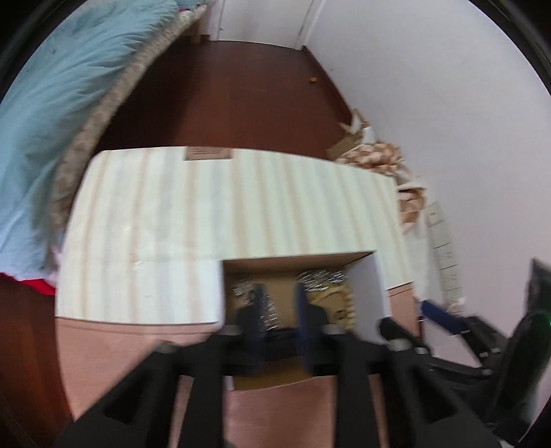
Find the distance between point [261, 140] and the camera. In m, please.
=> Point [261, 140] has a depth from the camera of 0.943 meters.
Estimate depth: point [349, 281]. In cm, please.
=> Seen from the camera, point [349, 281] lies at a depth of 27.4 centimeters.
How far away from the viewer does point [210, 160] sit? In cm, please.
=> The depth of point [210, 160] is 29.7 centimeters.
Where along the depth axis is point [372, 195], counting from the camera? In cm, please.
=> Seen from the camera, point [372, 195] lies at a depth of 36.1 centimeters.
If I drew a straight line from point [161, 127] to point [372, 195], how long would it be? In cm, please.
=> The distance of point [161, 127] from point [372, 195] is about 98.6 centimeters.
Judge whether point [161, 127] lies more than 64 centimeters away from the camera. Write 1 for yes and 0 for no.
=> 1
